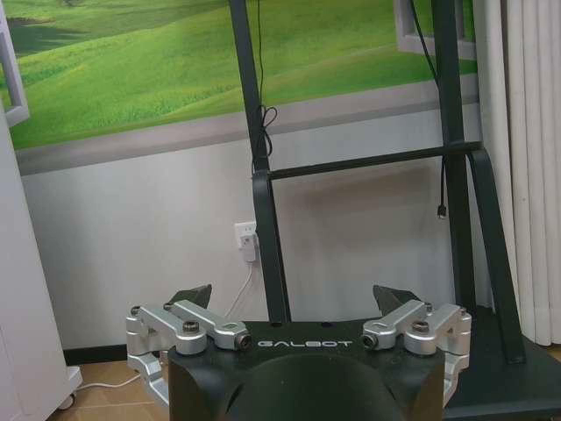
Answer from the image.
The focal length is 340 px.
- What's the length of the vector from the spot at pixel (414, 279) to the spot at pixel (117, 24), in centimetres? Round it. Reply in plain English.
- About 121cm.
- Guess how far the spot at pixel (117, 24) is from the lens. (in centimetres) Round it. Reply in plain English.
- I'd say 104cm.
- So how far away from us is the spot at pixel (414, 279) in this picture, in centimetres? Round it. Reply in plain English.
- I'd estimate 109cm.
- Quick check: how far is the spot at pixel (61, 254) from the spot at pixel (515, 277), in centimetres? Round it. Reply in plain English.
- Best guess: 141cm.
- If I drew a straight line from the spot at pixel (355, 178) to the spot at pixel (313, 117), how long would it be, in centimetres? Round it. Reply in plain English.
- It's about 23cm.
